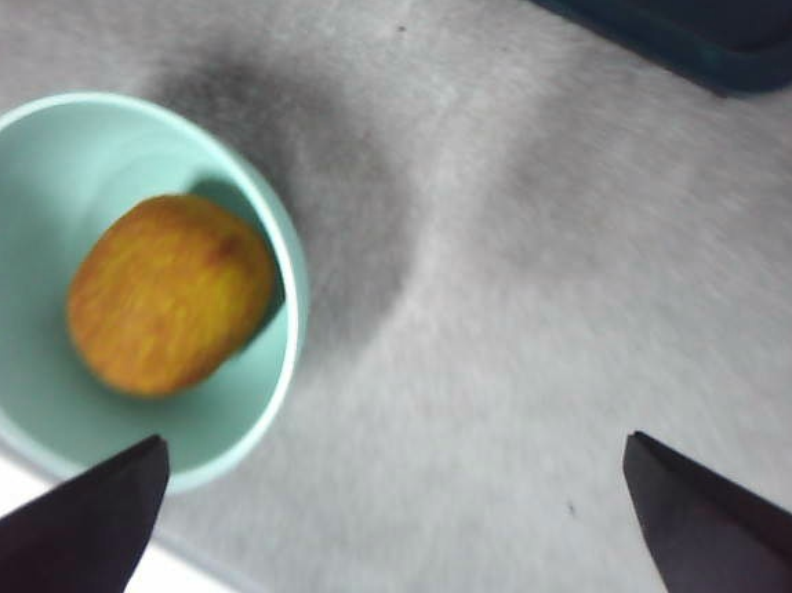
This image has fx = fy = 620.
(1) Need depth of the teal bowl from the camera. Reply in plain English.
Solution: From the viewpoint of this photo, the teal bowl is 19.3 centimeters away.
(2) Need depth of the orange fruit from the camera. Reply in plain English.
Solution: From the viewpoint of this photo, the orange fruit is 19.4 centimeters away.
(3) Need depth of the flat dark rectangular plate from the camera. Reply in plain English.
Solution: From the viewpoint of this photo, the flat dark rectangular plate is 18.9 centimeters away.
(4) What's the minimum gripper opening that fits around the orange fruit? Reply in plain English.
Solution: The orange fruit has a width of 7.1 centimeters.
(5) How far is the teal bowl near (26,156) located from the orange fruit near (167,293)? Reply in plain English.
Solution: distance from the teal bowl to the orange fruit is roughly 6.0 centimeters
